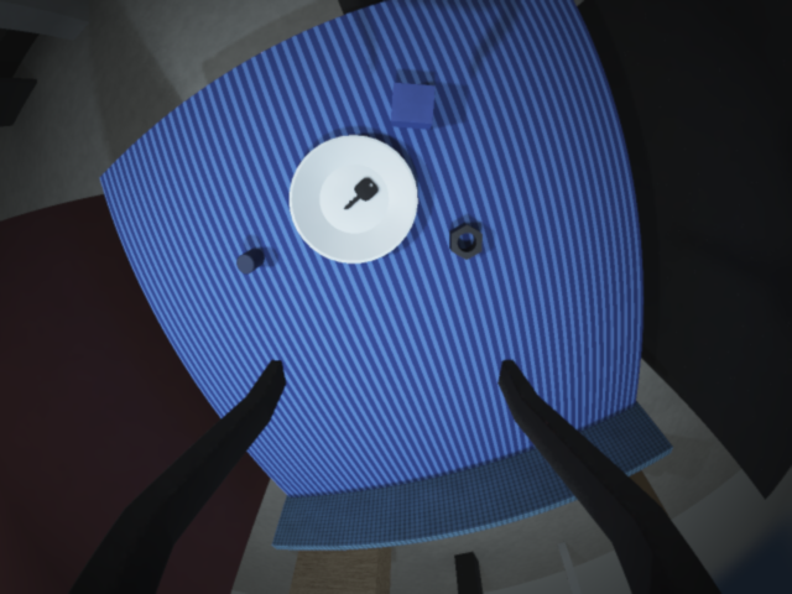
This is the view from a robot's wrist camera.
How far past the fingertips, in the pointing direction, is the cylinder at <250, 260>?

About 26.6 centimetres

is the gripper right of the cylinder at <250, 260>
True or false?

True

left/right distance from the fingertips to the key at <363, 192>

Left: 3.5 centimetres

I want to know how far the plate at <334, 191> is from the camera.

About 37.4 centimetres

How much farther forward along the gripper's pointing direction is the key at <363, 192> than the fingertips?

About 29.1 centimetres

